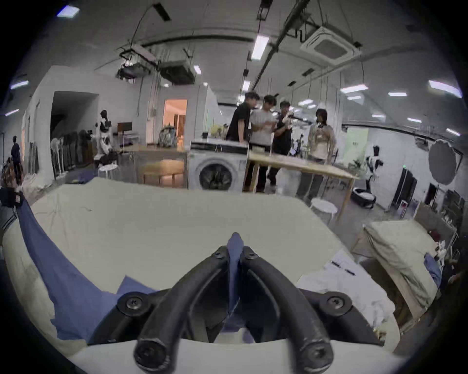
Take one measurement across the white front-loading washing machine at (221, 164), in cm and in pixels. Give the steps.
Real size ≈ 58.8 cm
Endpoints: (187, 163), (245, 166)
Size in pixels = sqrt((245 - 187)^2 + (166 - 163)^2) = 58 px
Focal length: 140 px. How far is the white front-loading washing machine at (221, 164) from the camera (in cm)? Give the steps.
Depth = focal length * real size / size in pixels = 140 * 58.8 / 58 = 141.9 cm
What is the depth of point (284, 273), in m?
0.38
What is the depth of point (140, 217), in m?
0.54
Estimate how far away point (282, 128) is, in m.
2.09
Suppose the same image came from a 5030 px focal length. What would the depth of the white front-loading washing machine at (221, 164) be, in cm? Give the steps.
Depth = focal length * real size / size in pixels = 5030 * 58.8 / 58 = 5099.4 cm
